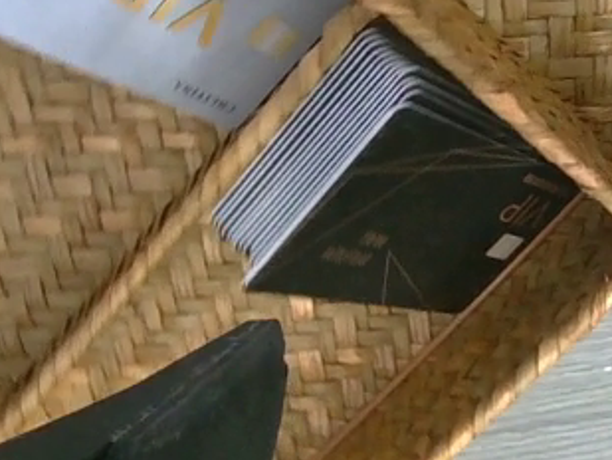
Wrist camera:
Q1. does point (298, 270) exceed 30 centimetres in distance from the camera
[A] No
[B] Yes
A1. [A] No

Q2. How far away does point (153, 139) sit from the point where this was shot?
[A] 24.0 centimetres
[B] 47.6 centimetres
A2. [A] 24.0 centimetres

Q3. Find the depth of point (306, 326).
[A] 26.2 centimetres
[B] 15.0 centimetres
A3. [A] 26.2 centimetres

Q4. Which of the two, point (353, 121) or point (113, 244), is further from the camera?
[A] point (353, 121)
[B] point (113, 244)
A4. [B] point (113, 244)

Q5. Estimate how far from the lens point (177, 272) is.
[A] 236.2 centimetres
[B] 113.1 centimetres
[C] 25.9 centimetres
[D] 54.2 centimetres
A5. [C] 25.9 centimetres

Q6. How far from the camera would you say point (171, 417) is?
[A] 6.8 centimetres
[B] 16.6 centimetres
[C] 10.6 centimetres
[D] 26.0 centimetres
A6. [C] 10.6 centimetres

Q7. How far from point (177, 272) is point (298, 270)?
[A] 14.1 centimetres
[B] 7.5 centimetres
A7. [B] 7.5 centimetres

